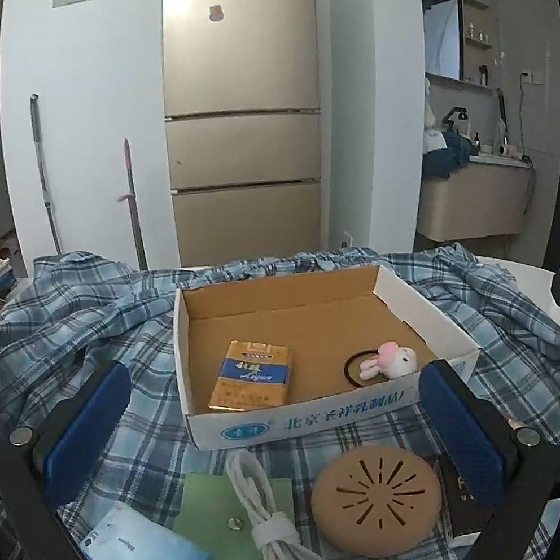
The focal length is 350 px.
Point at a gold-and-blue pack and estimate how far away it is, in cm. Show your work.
Position in the image: (252, 380)
Edge pixels: (219, 374), (288, 381)
Span in pixels = sqrt((288 - 219)^2 + (381 - 374)^2) = 69 px
True span ≈ 5.4 cm
Distance = focal length * true span / span in pixels = 350 * 5.4 / 69 = 27.4 cm
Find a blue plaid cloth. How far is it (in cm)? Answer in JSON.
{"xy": [95, 319], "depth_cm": 33.9}
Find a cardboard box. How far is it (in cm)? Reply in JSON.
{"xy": [327, 317], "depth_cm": 37.8}
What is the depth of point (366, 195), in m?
1.42
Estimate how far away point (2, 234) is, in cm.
274.0
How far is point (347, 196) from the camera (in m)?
1.61
